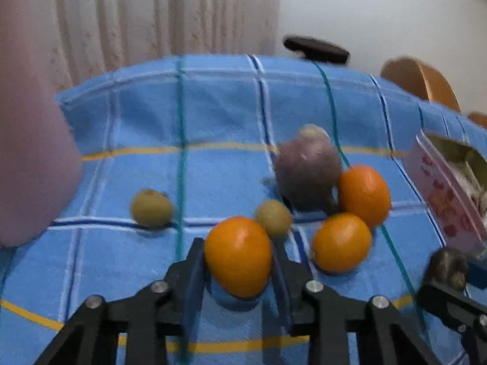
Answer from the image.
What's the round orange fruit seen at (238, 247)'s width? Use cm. 3.2 centimetres.
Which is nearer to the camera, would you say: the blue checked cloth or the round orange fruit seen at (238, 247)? The round orange fruit.
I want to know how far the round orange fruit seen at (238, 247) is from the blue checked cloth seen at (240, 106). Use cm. 14.9 centimetres.
